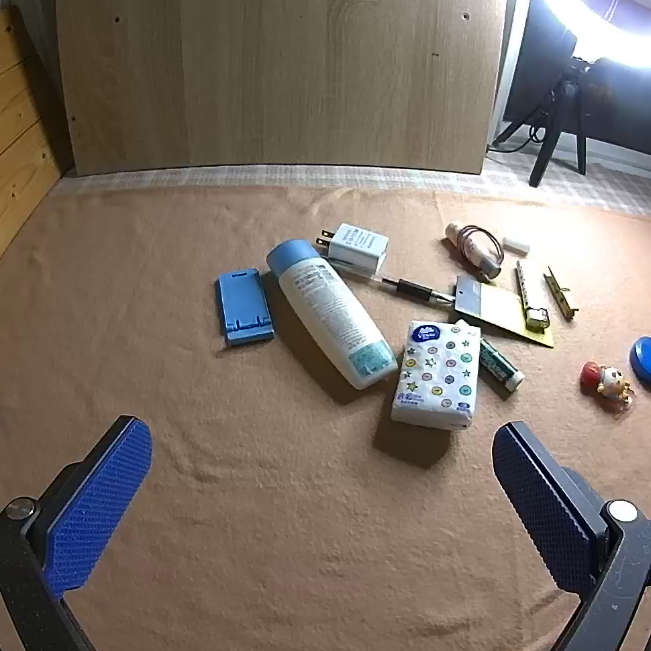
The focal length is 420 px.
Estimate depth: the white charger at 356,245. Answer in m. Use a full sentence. In camera coordinates, the white charger at 356,245 has a depth of 0.376 m.
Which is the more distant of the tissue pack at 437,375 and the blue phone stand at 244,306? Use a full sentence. Comparing how far the tissue pack at 437,375 and the blue phone stand at 244,306 are from the camera, the farther is the blue phone stand.
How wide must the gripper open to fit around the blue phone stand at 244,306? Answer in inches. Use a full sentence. The span of the blue phone stand at 244,306 from edge to edge is 1.7 in.
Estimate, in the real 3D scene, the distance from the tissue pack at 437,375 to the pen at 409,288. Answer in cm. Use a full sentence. The distance of the tissue pack at 437,375 from the pen at 409,288 is about 10.8 cm.
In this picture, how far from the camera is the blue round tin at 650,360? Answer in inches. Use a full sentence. The blue round tin at 650,360 sits 12.0 in from the camera.
